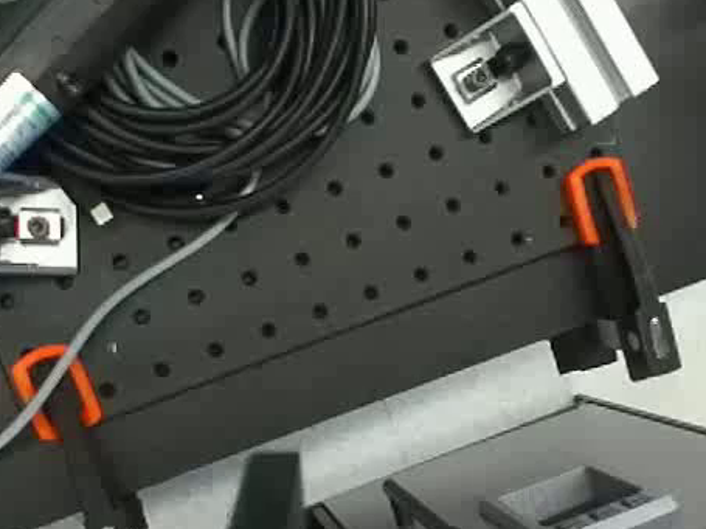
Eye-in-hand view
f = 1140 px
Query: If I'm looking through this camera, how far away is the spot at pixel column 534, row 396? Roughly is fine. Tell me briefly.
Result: Looks like 1.25 metres.
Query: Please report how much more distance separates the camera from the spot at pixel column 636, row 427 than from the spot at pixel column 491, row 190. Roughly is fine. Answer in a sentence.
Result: It's 0.51 metres farther away.
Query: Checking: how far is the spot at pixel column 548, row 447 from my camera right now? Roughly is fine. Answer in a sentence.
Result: The camera is 1.10 metres from the spot at pixel column 548, row 447.
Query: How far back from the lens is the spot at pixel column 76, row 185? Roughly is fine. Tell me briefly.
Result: Depth: 0.52 metres.
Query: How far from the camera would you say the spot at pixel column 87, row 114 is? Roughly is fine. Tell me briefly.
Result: Maybe 0.50 metres.
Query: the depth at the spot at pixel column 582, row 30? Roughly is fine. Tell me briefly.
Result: Somewhere near 0.54 metres.
